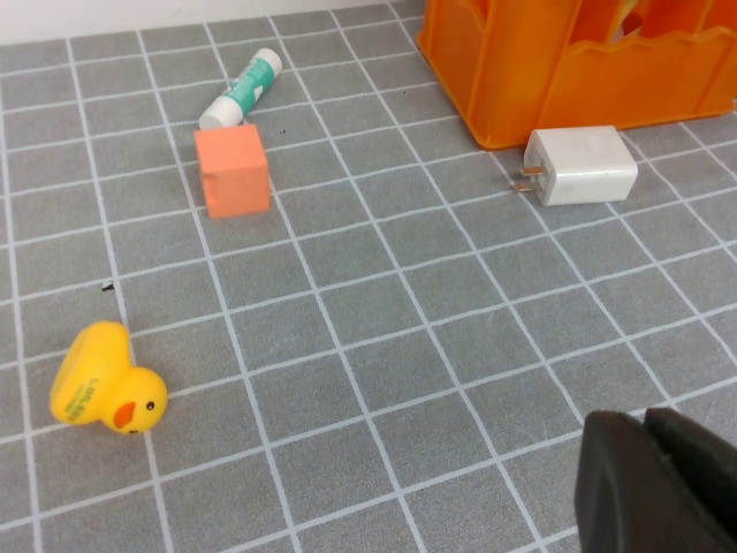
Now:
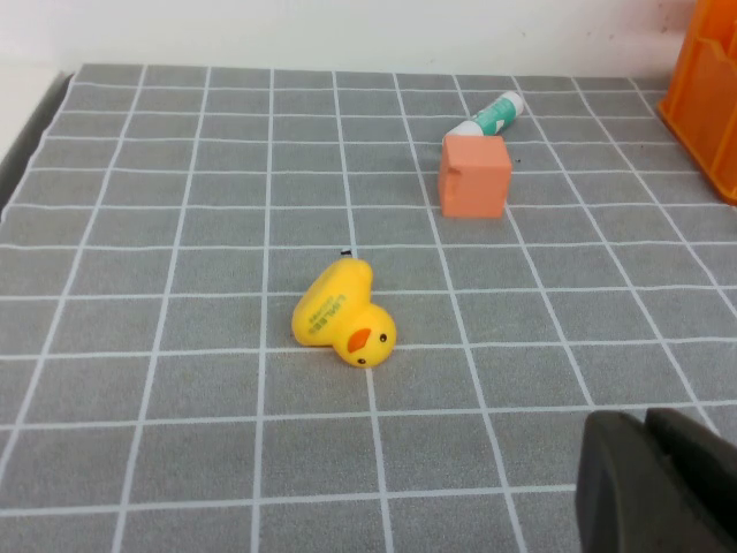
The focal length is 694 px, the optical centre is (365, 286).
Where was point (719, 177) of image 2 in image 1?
[473, 123]
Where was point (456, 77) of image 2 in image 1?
[208, 27]
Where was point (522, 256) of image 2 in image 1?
[294, 253]
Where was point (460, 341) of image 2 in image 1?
[238, 371]
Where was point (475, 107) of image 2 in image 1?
[232, 67]
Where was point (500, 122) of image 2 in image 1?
[258, 89]
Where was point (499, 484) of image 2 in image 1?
[285, 526]
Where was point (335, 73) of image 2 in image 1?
[70, 40]
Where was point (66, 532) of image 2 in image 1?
out of view
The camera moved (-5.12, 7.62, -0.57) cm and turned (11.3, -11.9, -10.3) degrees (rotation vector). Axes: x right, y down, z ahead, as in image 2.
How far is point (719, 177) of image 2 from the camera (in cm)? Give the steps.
Match in image 1: (473, 123)
Lens distortion: small
Without the rotation = (473, 123) rotated by (-11.3, 11.9, 10.3) degrees = (640, 293)
Shift in y = 293 - 177 = 116 px
Pixels from centre = 293 - 286 = 7 px
Depth = (focal length × move down - pixels from centre × move ahead) / shift = (694 × 7.62 - 7 × (-0.57)) / 116 = (5288.28 - (-3.99)) / 116 = 5292.27 / 116 = 45.6 cm
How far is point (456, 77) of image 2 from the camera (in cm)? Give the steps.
Match in image 1: (208, 27)
Lens distortion: small
Without the rotation = (208, 27) rotated by (-11.3, 11.9, 10.3) degrees = (392, 168)
Shift in y = 168 - 77 = 91 px
Pixels from centre = 168 - 286 = -118 px
Depth = (focal length × move down - pixels from centre × move ahead) / shift = (694 × 7.62 - (-118) × (-0.57)) / 91 = (5288.28 - 67.26) / 91 = 5221.02 / 91 = 57.4 cm
